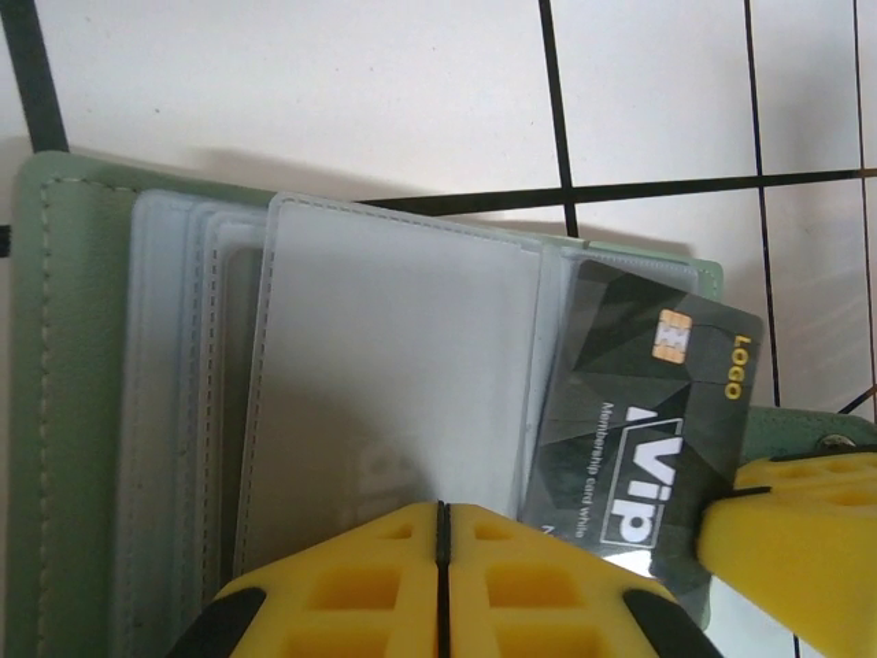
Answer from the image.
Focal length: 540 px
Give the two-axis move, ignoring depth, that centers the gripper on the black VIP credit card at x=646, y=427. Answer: Right 4.4 centimeters, up 0.2 centimeters.
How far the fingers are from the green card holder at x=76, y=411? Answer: About 5.9 centimeters.
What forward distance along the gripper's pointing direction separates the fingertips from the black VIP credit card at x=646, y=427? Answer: About 2.7 centimeters.
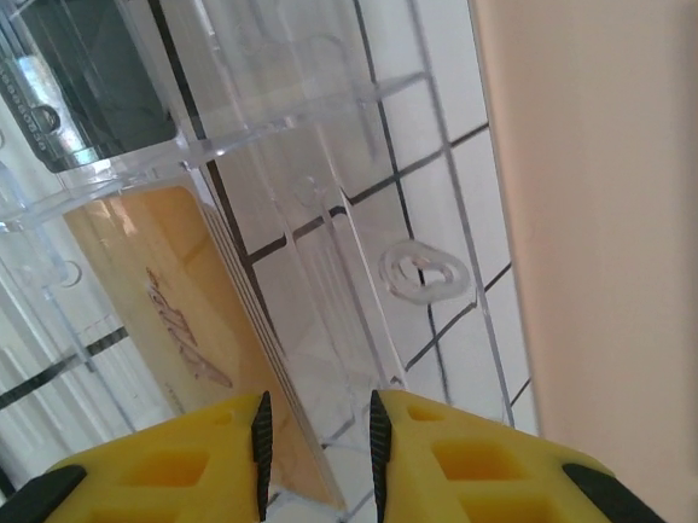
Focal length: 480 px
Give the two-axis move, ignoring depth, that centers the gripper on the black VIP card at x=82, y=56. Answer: Left 4.4 centimeters, up 6.4 centimeters.
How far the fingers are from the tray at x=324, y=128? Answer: About 14.2 centimeters.
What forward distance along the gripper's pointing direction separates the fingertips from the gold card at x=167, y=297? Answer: About 2.4 centimeters.
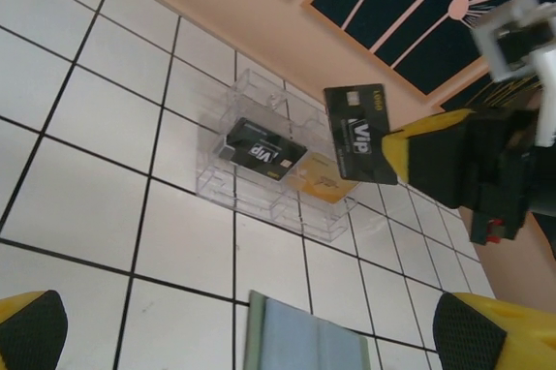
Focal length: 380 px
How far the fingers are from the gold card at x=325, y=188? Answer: About 38.0 centimeters.
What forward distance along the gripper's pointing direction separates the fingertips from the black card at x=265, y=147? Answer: About 30.3 centimeters.
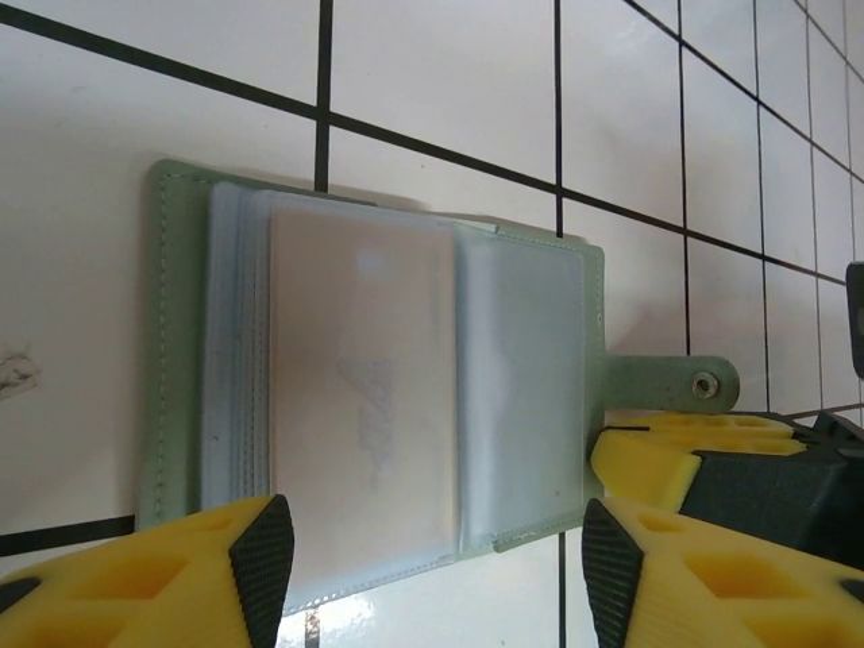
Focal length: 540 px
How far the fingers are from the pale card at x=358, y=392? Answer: About 4.8 centimeters.
